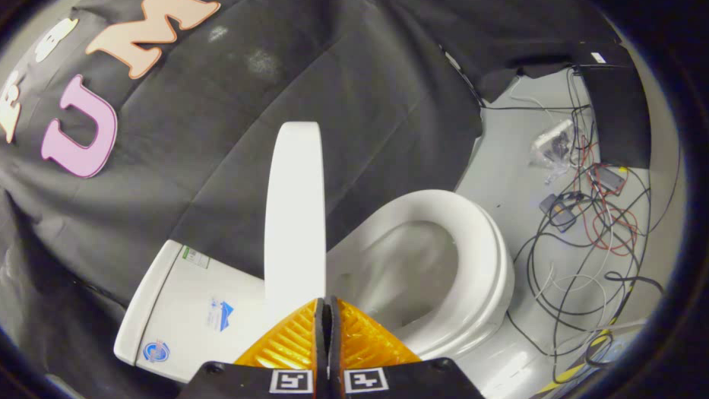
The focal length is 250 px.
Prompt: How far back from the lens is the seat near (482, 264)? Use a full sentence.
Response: The photo places the seat near (482, 264) at a depth of 26.1 centimetres.

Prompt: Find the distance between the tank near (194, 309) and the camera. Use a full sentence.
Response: The estimated depth of the tank near (194, 309) from the camera is 32.8 centimetres.

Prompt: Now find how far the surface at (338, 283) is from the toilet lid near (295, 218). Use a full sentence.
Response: The toilet lid near (295, 218) and the surface at (338, 283) are 35.4 centimetres apart.

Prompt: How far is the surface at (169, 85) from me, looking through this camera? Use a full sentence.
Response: The camera sees the surface at (169, 85) at a depth of 46.8 centimetres.

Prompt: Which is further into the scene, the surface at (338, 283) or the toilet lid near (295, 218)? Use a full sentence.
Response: Looking at the surface at (338, 283) and the toilet lid near (295, 218), the one further back is the surface at (338, 283).

